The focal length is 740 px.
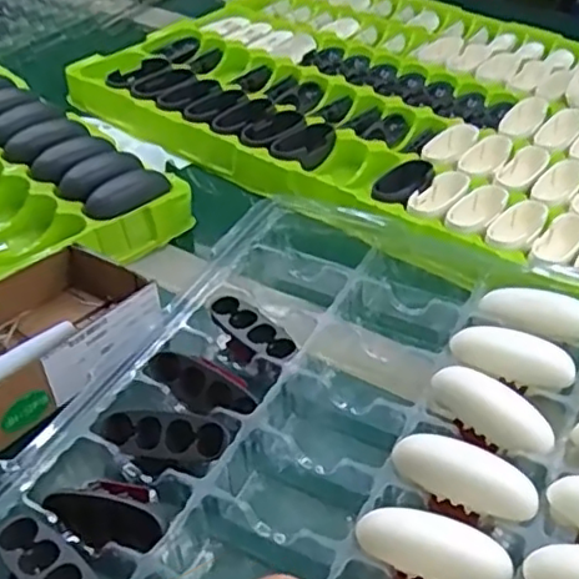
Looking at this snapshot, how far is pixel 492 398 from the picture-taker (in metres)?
0.364

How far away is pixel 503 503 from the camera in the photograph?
1.062ft

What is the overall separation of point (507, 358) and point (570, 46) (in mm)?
517

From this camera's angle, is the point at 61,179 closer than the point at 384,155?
Yes

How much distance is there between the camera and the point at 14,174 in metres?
0.529

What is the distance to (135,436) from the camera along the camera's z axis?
0.362 meters

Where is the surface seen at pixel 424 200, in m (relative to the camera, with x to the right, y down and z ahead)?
(0.102, -0.066, 0.558)

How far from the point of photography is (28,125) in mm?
553

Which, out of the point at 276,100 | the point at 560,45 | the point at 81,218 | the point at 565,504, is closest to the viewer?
the point at 565,504

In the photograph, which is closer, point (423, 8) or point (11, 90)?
point (11, 90)

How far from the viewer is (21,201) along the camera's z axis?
52.5 cm

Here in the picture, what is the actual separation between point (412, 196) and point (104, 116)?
11.24 inches

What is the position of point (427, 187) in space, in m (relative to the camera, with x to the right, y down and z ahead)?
(0.104, -0.076, 0.559)

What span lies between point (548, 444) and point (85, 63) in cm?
53.5

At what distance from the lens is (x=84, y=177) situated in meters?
0.514

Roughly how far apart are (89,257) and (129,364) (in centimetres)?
9.5

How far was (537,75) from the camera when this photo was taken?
0.708 m

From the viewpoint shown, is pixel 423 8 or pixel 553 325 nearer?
pixel 553 325

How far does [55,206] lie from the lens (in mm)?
512

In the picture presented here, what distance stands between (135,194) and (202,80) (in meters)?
0.213

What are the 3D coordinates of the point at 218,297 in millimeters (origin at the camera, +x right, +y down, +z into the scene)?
(-41, 5, 437)

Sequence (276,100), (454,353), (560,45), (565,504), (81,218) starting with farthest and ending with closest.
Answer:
(560,45)
(276,100)
(81,218)
(454,353)
(565,504)

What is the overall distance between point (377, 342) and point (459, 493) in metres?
0.141
